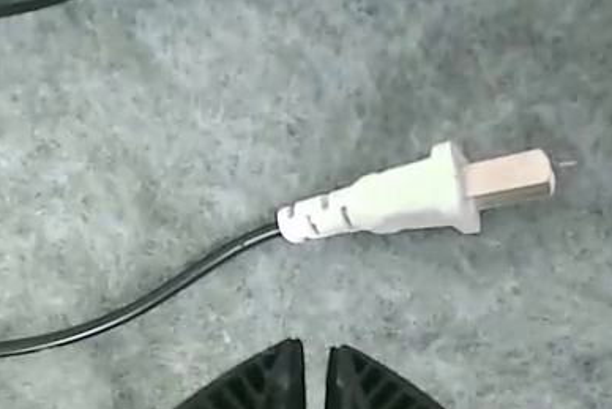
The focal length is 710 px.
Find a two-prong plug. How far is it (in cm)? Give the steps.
Position in the image: (396, 201)
Opposite edges: (322, 194), (554, 183)
Apparent span = sqrt((554 - 322)^2 + (194 - 183)^2) = 232 px
Real span ≈ 4.6 cm
Depth = focal length * real span / apparent span = 710 * 4.6 / 232 = 14.1 cm
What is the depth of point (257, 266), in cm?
15.4
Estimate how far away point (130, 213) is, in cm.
15.4
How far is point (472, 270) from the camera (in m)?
0.151
